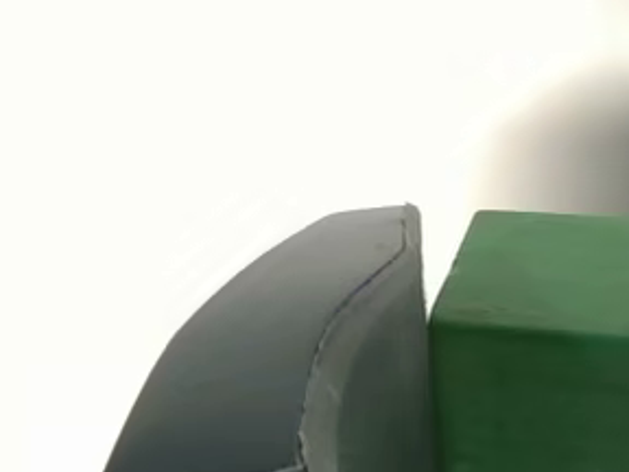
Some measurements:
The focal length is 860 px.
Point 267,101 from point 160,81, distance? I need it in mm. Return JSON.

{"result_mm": 37}

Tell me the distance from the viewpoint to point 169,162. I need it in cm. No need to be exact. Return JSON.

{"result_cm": 31}

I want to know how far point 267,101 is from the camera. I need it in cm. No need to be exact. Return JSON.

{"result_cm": 29}

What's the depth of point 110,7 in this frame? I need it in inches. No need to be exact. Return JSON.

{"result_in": 12}

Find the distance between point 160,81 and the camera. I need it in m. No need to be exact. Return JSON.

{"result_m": 0.30}

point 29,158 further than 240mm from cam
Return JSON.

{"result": true}

